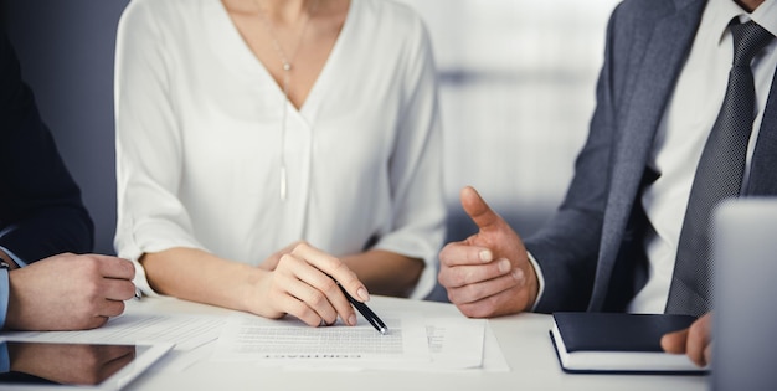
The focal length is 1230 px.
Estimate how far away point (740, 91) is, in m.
1.394
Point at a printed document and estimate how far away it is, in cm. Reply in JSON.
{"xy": [355, 344], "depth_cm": 121.0}
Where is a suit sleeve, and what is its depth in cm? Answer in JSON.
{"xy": [580, 209], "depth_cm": 164.0}
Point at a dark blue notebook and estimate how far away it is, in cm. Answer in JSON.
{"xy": [618, 343], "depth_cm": 115.0}
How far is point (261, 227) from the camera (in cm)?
167.4
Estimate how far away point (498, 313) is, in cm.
134.4
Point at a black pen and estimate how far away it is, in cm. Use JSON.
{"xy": [366, 313], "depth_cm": 126.5}
